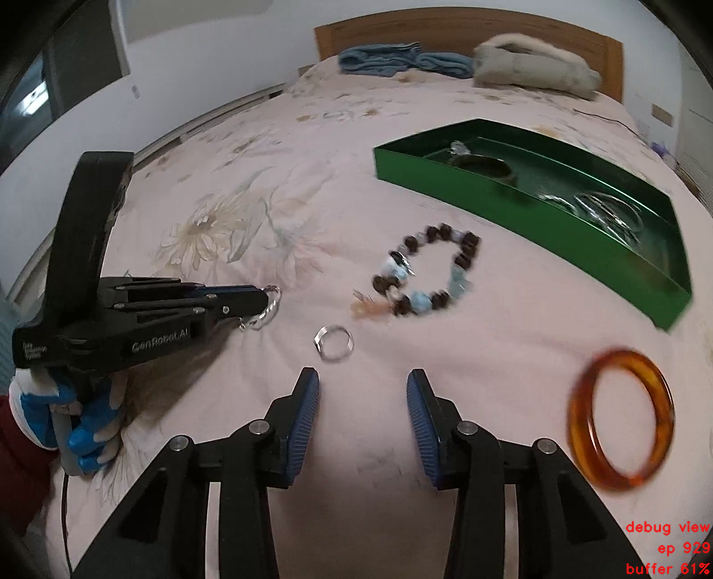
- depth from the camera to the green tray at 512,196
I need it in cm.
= 16.0
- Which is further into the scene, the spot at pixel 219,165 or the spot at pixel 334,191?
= spot at pixel 219,165
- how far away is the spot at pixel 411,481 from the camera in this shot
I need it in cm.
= 9.2
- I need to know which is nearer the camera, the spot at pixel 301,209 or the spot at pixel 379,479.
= spot at pixel 379,479
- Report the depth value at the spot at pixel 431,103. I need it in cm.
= 53.2
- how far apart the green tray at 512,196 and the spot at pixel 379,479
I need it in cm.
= 18.7
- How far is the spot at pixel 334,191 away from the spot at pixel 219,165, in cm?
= 34.0
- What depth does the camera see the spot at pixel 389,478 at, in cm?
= 9.4
